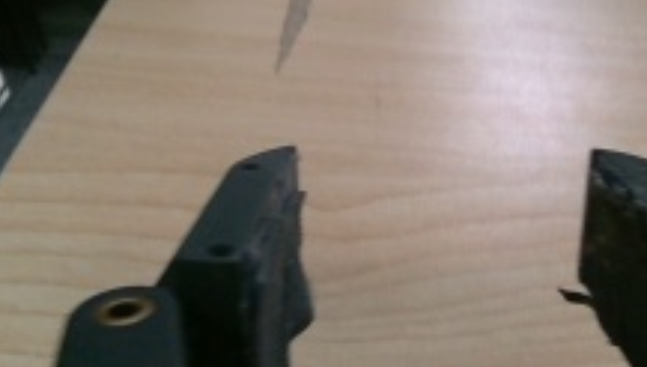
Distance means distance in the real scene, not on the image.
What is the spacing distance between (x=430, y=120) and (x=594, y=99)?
0.190 ft

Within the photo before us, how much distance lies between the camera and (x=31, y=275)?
0.161 metres

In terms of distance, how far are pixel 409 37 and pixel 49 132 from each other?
126 mm

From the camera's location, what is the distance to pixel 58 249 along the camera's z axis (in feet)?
0.548

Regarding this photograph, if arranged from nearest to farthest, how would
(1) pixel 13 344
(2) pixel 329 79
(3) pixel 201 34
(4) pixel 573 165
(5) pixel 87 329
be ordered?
1. (5) pixel 87 329
2. (1) pixel 13 344
3. (4) pixel 573 165
4. (2) pixel 329 79
5. (3) pixel 201 34

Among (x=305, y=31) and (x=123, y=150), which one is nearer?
(x=123, y=150)

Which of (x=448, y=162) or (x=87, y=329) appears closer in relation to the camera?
(x=87, y=329)

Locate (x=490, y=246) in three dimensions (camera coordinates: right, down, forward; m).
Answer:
(0.043, 0.016, 0.164)

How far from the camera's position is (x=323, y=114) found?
205 millimetres

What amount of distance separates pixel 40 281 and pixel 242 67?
9.9 cm

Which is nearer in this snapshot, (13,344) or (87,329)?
(87,329)

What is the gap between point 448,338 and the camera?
5.70 inches

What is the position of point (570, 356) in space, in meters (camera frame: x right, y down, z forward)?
(0.056, 0.039, 0.140)

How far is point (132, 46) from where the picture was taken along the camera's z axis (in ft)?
0.770

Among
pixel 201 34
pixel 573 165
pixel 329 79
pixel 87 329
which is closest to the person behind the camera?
pixel 87 329

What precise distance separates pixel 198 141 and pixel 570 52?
0.449 feet

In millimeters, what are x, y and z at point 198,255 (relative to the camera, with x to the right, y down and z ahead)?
(-14, 8, 76)

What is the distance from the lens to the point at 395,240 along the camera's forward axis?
0.167m

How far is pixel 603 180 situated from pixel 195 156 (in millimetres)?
125

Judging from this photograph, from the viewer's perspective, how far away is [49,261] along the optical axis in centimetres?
16.4

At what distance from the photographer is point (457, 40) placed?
0.777 ft

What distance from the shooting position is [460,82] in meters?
0.217

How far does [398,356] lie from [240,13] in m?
0.158
